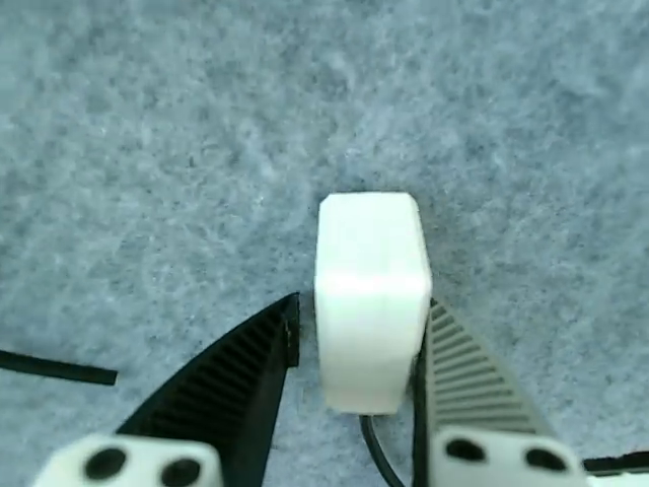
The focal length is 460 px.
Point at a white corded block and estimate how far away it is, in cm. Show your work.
Location: (372, 269)
Edges: (315, 303), (429, 303)
Span in pixels = 429 - 315 = 114 px
True span ≈ 2.3 cm
Depth = focal length × true span / span in pixels = 460 × 2.3 / 114 = 9.3 cm
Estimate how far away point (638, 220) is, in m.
0.12
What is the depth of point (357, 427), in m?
0.15
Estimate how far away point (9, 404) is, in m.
0.13
